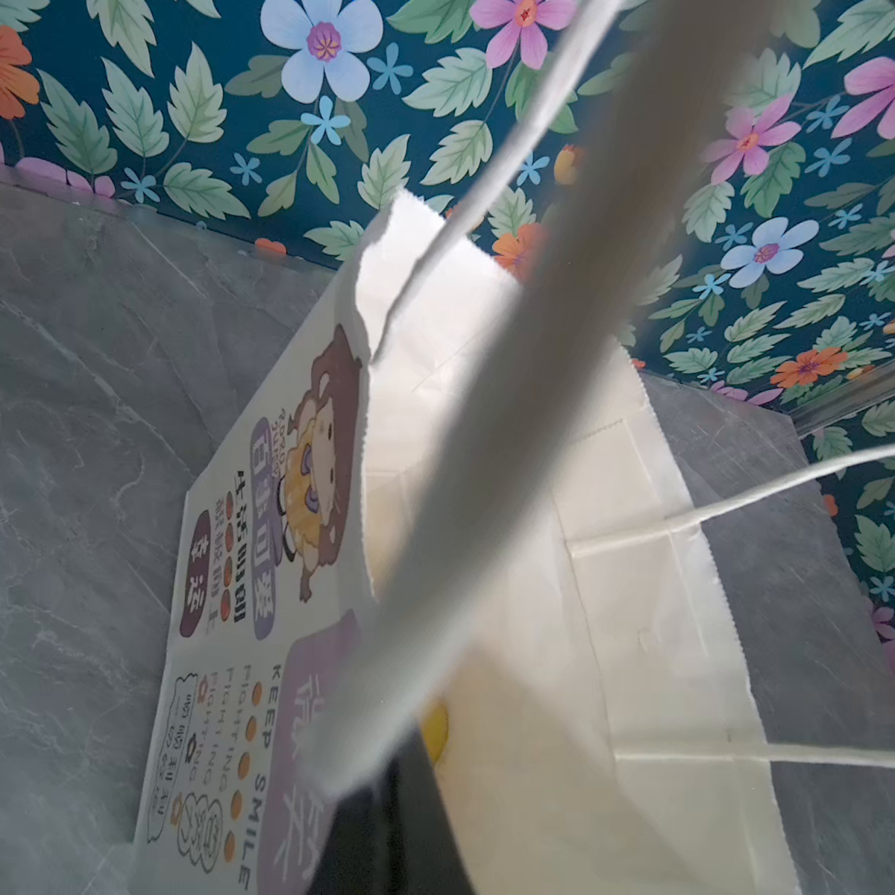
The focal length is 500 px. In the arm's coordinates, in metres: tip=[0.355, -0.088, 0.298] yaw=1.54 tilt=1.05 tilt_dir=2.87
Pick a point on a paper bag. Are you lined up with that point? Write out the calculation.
Paper bag: at (340, 470)
Going straight down, the gripper lands at: (215, 763)
Error right in the image ≈ -0.011 m (as if seen from straight overhead; perspective puts the point's pixel right of the landing spot)
Error up in the image ≈ 0.055 m
Image right, in the arm's axes = (cos(yaw), sin(yaw)) = (cos(1.54), sin(1.54)) = (0.031, 1.000)
Image up, in the arm's axes = (-sin(yaw), cos(yaw)) = (-1.000, 0.031)
Move = error right * image right + error up * image up = -0.011 * (0.031, 1.000) + 0.055 * (-1.000, 0.031) = (-0.055, -0.009) m
Goal = tip + move = (0.355, -0.088) + (-0.055, -0.009) = (0.300, -0.097) m
Length of the move = sqrt((-0.055)^2 + (-0.009)^2) = 0.056 m
Lined up (within 0.02 m)? 0.056 >= 0.02, so no
